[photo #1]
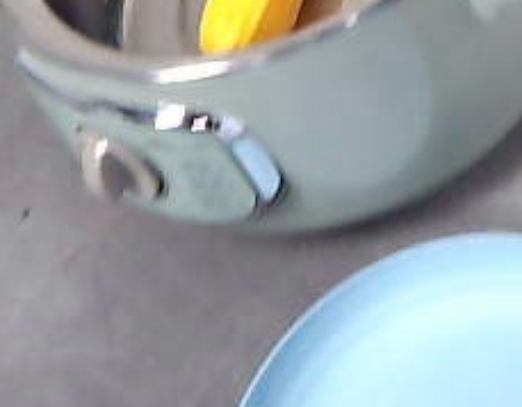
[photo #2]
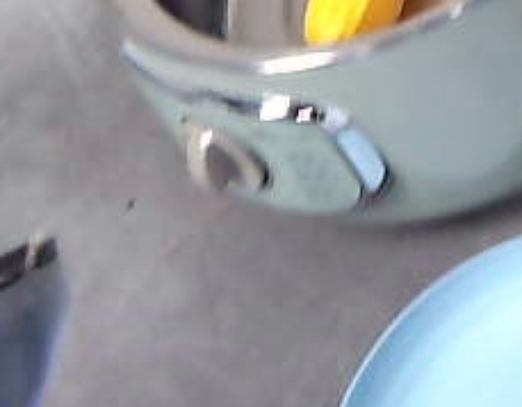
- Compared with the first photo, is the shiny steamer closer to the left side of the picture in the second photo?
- no
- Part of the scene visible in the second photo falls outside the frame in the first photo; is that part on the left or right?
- left
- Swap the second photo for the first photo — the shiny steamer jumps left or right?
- left
